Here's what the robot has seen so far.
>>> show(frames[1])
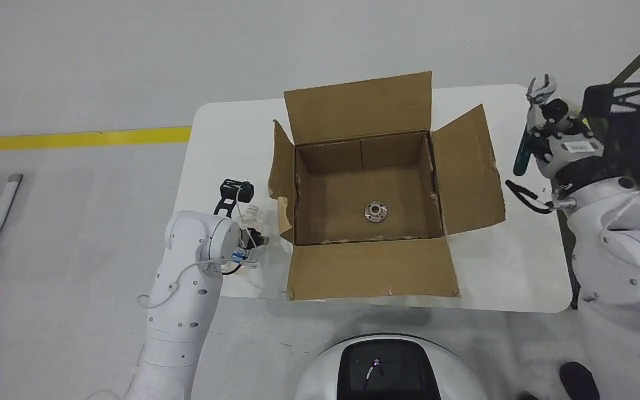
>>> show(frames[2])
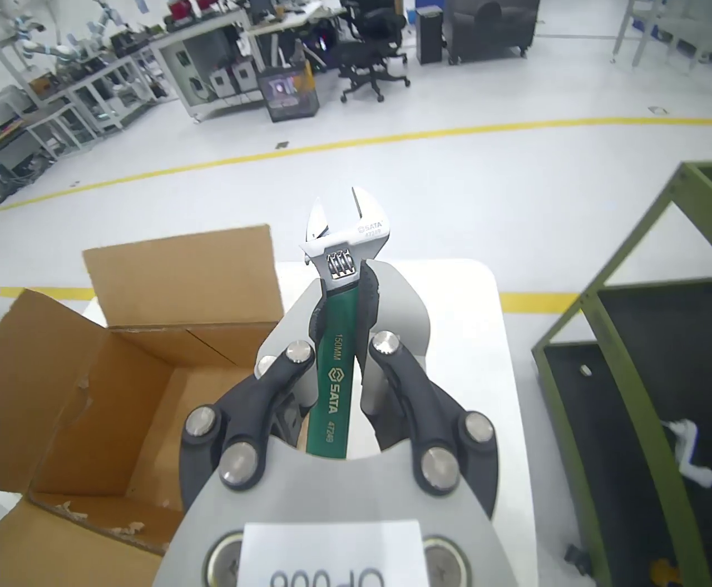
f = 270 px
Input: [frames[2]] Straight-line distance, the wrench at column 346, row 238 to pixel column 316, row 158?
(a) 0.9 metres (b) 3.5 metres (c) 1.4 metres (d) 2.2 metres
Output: d
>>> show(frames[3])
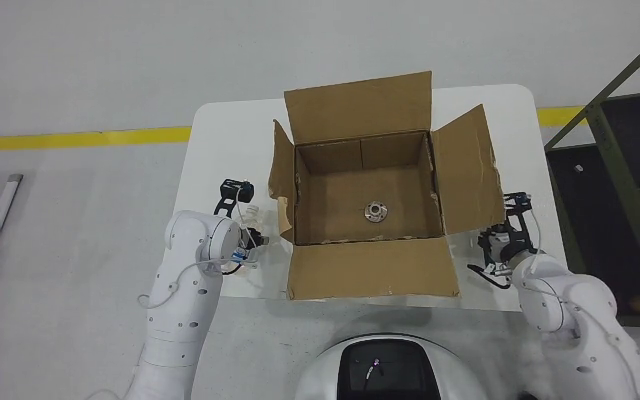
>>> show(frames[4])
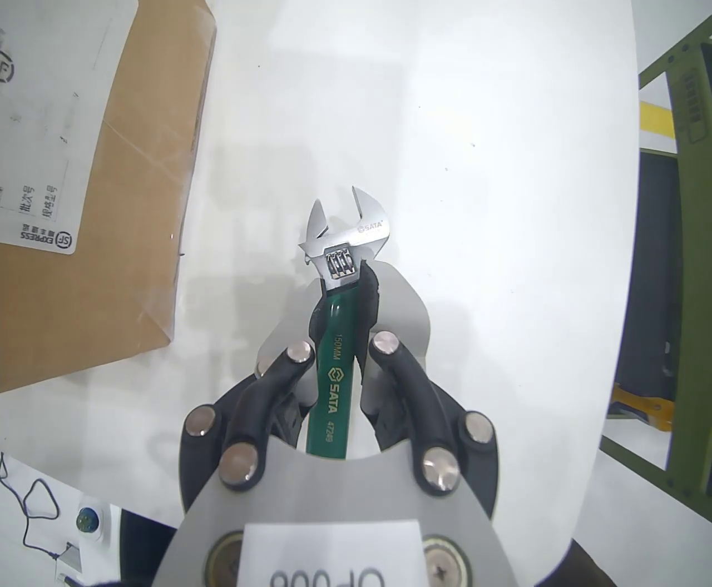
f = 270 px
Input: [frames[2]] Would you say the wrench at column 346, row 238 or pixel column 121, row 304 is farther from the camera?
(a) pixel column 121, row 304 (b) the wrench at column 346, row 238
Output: a
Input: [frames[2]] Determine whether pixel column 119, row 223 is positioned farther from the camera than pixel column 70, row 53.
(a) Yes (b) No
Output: b
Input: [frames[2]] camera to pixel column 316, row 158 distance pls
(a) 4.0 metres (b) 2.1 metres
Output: b
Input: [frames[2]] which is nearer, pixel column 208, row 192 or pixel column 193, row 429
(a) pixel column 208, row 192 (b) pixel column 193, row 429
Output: b
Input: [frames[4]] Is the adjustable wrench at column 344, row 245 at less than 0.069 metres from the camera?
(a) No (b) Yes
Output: a
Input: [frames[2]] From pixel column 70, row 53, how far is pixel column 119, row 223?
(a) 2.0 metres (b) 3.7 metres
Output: b
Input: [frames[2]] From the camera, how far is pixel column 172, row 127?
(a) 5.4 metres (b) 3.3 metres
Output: b
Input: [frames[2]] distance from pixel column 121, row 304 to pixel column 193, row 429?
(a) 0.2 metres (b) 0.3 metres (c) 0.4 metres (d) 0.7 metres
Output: c
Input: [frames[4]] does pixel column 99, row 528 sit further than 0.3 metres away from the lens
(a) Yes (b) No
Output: a
